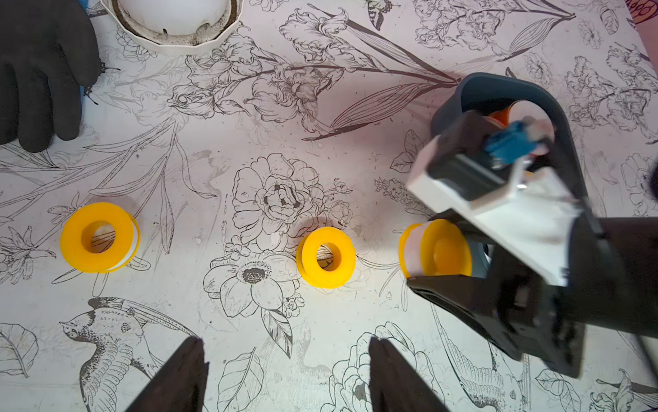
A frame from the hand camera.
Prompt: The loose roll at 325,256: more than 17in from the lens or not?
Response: No.

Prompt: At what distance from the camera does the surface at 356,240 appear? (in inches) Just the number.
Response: 13.5

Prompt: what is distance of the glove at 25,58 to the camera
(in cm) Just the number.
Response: 23.6

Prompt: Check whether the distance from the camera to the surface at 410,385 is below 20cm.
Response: Yes.

